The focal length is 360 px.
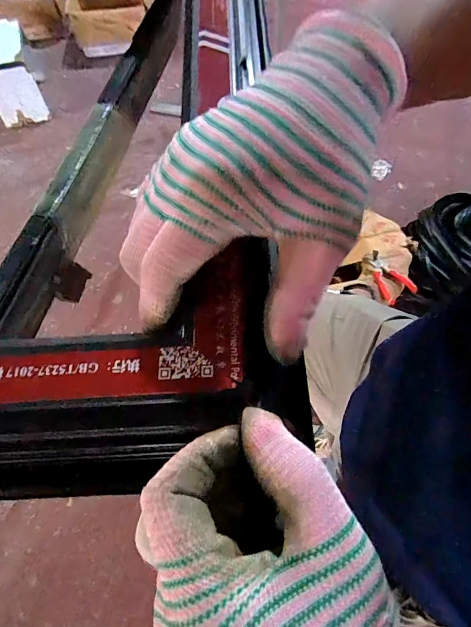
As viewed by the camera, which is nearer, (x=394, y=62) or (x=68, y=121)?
(x=394, y=62)

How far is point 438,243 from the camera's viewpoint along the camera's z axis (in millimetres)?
1218

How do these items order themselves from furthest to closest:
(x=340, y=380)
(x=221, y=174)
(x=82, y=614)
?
(x=82, y=614) > (x=340, y=380) > (x=221, y=174)

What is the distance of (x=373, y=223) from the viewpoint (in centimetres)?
122.3

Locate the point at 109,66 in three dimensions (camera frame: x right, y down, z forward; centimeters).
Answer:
(-73.6, -144.6, 238.3)

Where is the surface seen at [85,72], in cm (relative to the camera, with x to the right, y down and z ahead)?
(-85.9, -137.5, 232.8)

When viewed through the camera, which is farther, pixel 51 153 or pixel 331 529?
pixel 51 153

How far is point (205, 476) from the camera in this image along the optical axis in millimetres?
139

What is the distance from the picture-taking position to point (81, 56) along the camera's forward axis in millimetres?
2313

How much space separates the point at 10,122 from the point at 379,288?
190.9 cm

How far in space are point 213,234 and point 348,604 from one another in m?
0.15

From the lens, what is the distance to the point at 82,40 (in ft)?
7.70

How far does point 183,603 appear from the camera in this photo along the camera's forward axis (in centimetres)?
11.0

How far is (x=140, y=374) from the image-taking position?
0.545 feet

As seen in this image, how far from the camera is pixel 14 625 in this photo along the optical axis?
90.6 cm

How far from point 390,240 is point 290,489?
1.19 m

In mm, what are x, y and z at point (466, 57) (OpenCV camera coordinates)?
(169, -183, 278)

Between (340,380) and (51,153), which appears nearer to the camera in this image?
(340,380)

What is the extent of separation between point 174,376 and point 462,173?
187.9 centimetres

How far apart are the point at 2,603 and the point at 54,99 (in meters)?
2.43

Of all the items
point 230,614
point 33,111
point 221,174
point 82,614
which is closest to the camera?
point 230,614

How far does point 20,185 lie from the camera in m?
1.93
